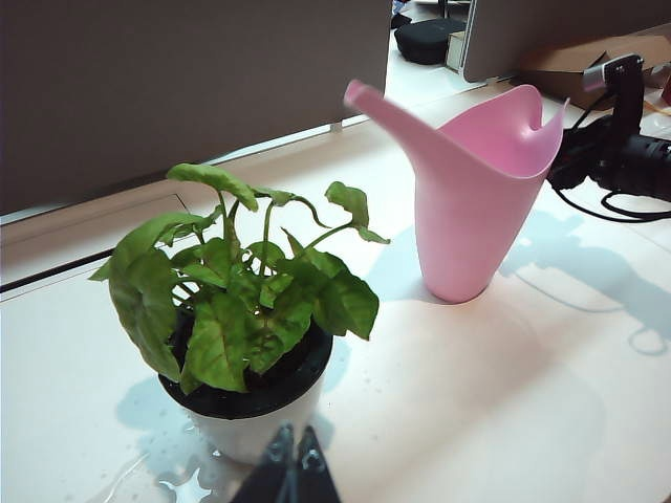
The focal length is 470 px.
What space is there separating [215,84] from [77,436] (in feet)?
1.615

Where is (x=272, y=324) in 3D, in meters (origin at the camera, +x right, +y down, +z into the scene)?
(-0.044, 0.044, 0.291)

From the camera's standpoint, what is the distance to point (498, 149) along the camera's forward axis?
541 millimetres

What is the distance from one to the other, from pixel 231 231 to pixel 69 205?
0.506 meters

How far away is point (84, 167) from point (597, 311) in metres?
0.699

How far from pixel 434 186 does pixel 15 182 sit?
55.8 centimetres

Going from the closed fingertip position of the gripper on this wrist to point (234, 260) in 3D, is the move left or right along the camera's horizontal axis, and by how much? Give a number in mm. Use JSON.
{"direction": "left", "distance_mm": 63}

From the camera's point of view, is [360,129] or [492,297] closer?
[492,297]

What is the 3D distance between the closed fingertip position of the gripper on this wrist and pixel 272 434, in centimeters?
28.6

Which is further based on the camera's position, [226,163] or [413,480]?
[226,163]

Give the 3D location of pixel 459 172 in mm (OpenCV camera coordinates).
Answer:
(100, -70, 412)

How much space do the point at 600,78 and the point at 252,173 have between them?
510mm

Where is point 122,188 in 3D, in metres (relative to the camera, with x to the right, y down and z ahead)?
(-0.340, -0.099, 0.732)

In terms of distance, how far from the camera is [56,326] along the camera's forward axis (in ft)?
1.764

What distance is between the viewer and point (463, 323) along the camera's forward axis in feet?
1.808

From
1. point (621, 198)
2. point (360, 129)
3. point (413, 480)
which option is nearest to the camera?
point (413, 480)

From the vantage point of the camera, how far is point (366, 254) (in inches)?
25.07

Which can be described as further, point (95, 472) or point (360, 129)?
point (360, 129)

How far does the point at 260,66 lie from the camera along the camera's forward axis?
719mm

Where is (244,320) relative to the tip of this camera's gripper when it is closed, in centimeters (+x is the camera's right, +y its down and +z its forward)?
(-5.0, 0.2, 18.6)

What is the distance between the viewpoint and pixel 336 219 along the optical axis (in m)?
0.693

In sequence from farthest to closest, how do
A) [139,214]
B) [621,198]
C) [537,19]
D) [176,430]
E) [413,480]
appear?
[537,19], [621,198], [139,214], [176,430], [413,480]

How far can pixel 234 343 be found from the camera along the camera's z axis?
265 millimetres

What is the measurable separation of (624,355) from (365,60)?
1.957 ft

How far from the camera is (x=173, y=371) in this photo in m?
0.244

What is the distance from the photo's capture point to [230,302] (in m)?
0.282

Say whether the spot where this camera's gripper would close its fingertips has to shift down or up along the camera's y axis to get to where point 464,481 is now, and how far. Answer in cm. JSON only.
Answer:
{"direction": "down", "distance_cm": 16.2}
